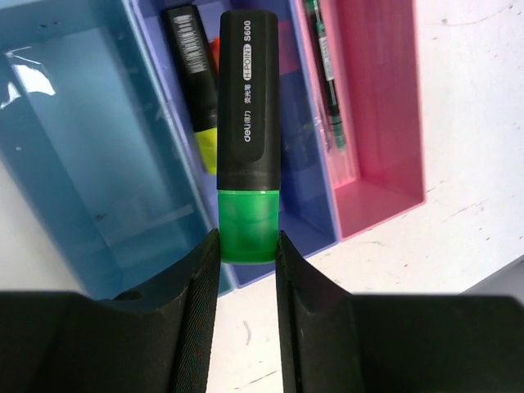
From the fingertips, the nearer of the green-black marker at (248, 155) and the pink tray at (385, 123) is the green-black marker.
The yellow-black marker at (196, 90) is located 11 centimetres from the end effector's fingertips.
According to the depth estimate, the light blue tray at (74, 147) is 20 centimetres from the camera.
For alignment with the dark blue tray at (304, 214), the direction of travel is right.
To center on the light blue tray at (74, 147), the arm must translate left.
